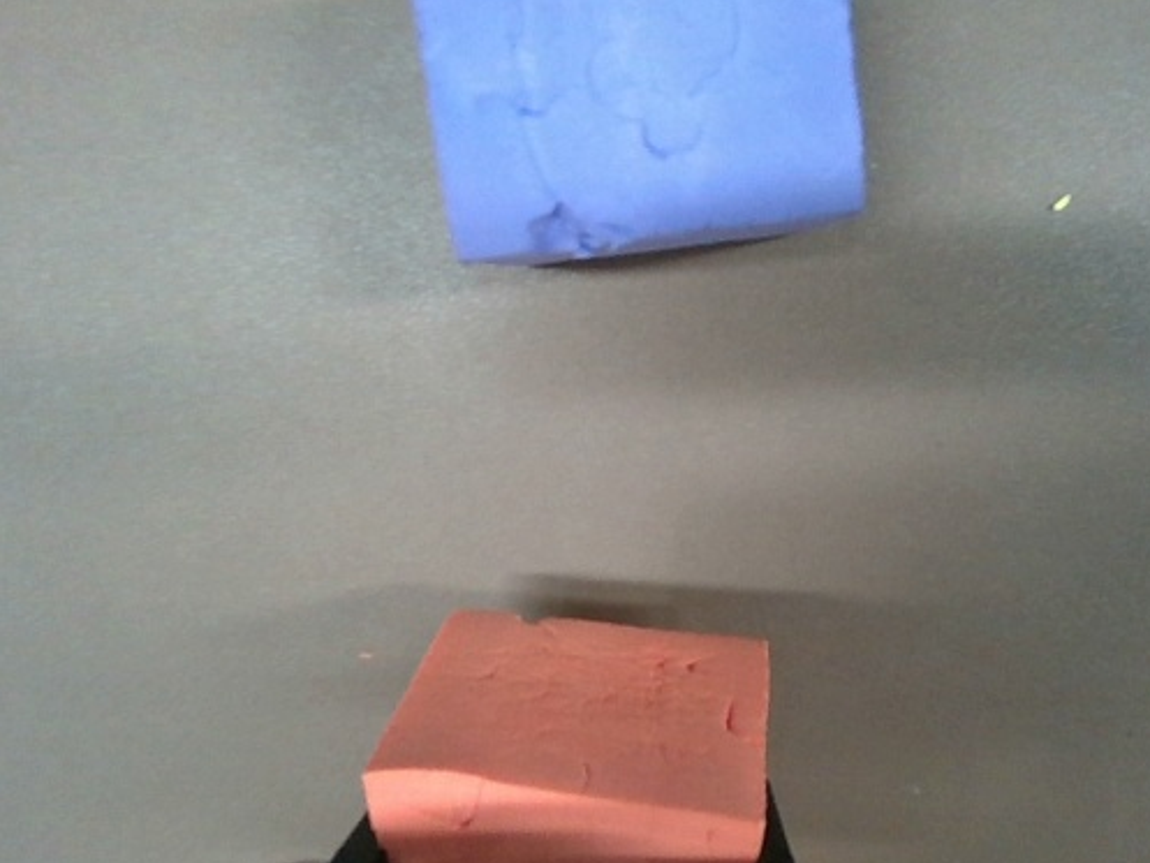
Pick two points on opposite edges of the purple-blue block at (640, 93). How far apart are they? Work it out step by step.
Physical span ≈ 5.9 cm
Endpoints: (434, 111), (852, 76)
Apparent span = √((852 - 434)² + (111 - 76)²) = 419 px
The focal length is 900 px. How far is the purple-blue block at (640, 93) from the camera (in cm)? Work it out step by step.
Depth = focal length × physical span / apparent span = 900 × 5.9 / 419 = 12.7 cm
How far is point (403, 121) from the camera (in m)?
0.184
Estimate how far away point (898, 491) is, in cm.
20.0
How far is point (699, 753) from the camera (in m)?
0.142
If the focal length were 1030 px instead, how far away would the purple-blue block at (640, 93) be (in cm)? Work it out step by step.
Depth = focal length × physical span / apparent span = 1030 × 5.9 / 419 = 14.5 cm
